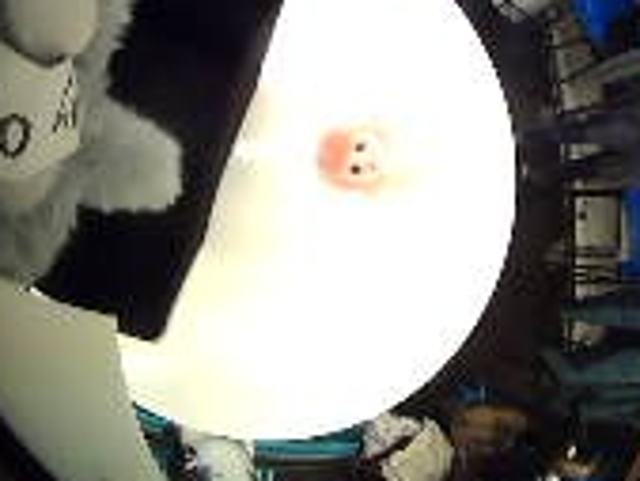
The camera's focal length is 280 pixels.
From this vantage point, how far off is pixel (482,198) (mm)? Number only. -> 574
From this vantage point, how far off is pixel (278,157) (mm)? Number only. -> 445
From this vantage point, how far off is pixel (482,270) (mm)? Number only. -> 597
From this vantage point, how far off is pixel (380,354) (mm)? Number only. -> 549
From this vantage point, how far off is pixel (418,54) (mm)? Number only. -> 475
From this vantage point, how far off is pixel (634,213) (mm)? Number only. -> 850
